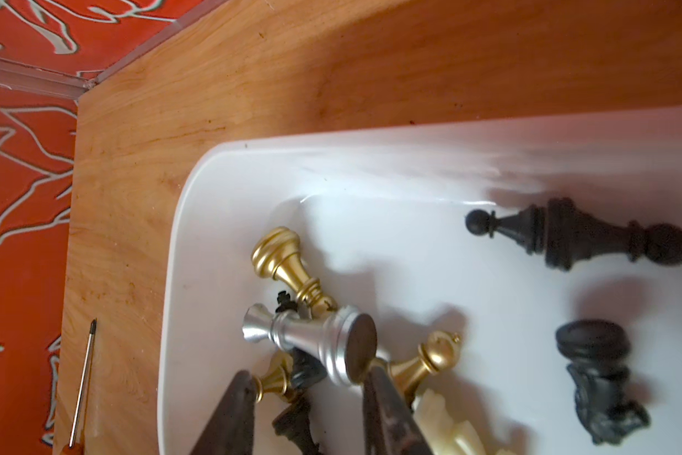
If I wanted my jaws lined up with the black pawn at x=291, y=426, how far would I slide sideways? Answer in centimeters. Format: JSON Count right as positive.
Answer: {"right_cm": -1.1}
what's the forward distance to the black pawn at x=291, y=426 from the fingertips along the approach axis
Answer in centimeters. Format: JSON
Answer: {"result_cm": 5.3}
